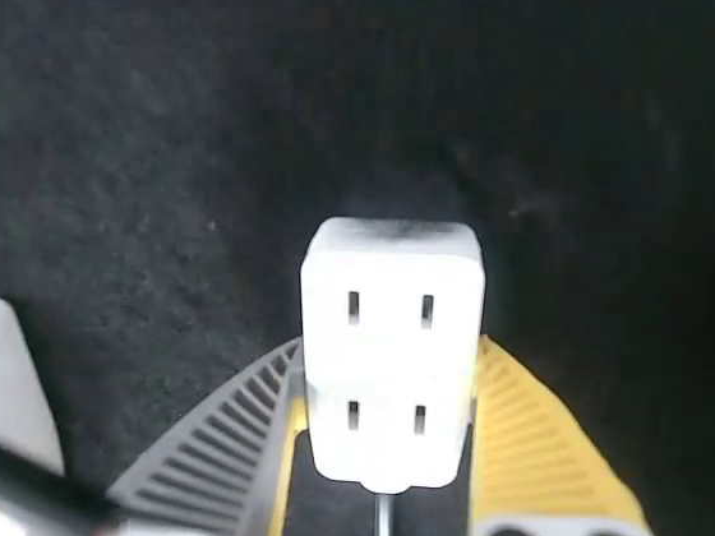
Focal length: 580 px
The distance from the camera to the white outlet block @ (391, 299) comes out to 9cm.
The distance between the lens and the spot at pixel (361, 386) is 10cm.
The distance from the white outlet block @ (391, 299) to the spot at pixel (507, 174) is 3cm.
The spot at pixel (507, 174) has a depth from the camera of 11cm.
The depth of the spot at pixel (253, 33) is 10cm.
